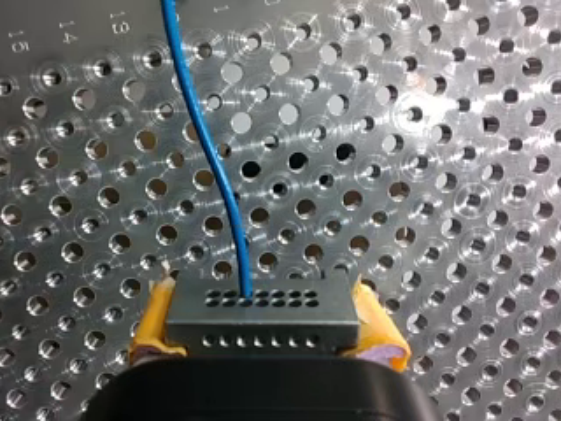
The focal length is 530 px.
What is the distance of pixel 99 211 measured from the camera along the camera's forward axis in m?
0.216

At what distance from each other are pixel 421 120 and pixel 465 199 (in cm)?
3.9

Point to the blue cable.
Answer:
[220, 165]

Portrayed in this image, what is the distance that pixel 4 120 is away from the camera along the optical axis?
0.207 meters

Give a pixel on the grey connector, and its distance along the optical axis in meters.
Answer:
(262, 309), 0.114 meters

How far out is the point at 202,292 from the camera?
0.396ft

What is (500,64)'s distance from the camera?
221mm

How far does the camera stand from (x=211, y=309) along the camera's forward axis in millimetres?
114

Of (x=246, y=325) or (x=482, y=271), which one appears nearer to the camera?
(x=246, y=325)

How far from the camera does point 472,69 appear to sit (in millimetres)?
220

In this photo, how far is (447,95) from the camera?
221mm

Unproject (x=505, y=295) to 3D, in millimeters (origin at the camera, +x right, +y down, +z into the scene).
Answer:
(99, 38, 238)

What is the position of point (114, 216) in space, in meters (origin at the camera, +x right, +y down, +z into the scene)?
(-0.069, 0.003, 0.217)

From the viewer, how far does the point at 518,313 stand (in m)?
0.240

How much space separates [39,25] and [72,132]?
42 mm

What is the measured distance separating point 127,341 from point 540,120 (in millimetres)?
200

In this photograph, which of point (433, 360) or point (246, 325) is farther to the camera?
point (433, 360)

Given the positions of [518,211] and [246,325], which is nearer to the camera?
[246,325]

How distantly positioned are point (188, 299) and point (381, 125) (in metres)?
0.132
